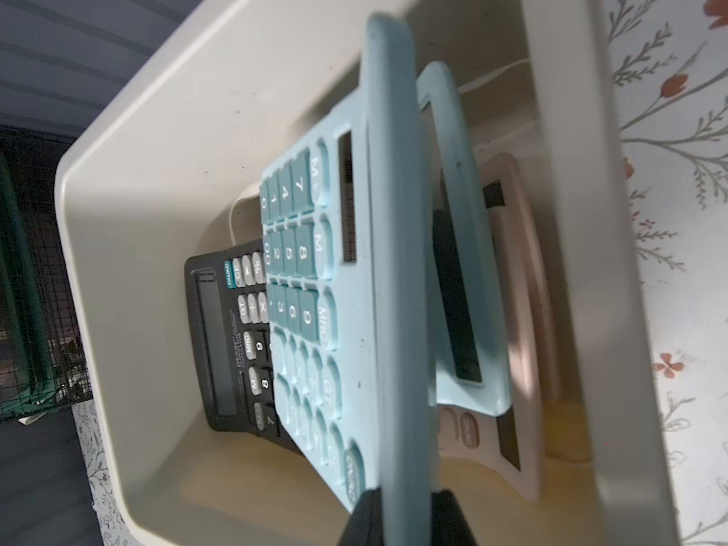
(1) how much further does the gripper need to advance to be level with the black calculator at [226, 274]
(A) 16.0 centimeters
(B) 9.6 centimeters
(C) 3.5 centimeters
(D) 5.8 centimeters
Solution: A
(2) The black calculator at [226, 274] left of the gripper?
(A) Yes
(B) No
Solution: A
